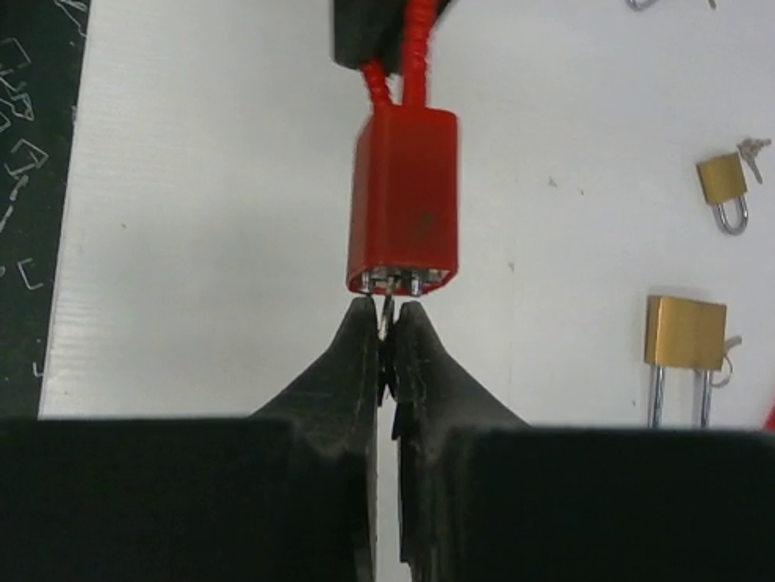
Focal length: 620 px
Q1. Fingertips: closer than 91 cm to the small brass padlock at x=722, y=176? Return a boolean.
A1. True

